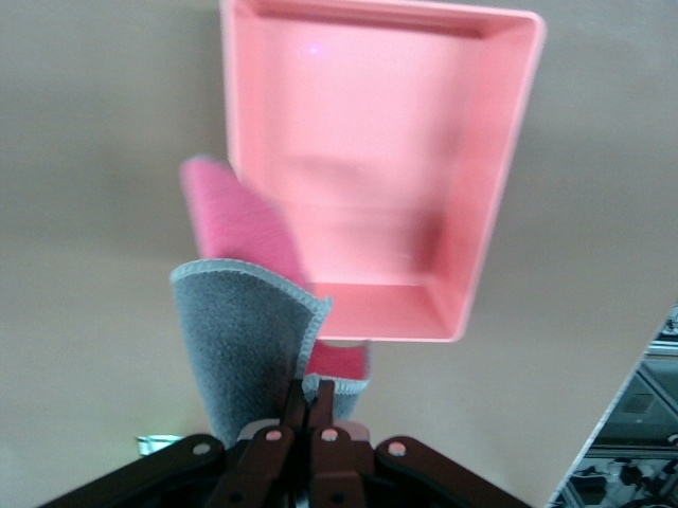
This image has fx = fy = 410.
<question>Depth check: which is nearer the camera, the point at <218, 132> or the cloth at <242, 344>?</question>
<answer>cloth at <242, 344></answer>
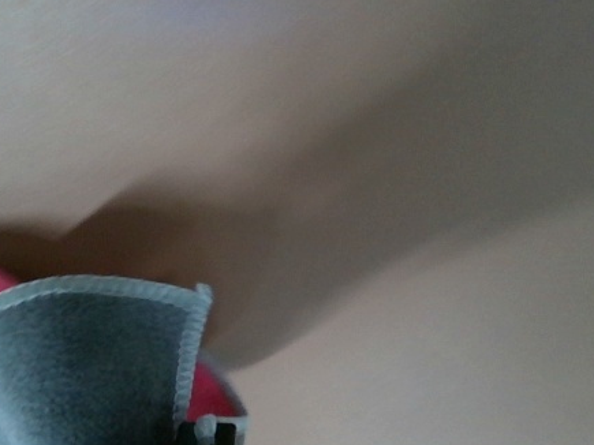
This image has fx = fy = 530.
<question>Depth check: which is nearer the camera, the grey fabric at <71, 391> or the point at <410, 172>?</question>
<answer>grey fabric at <71, 391></answer>
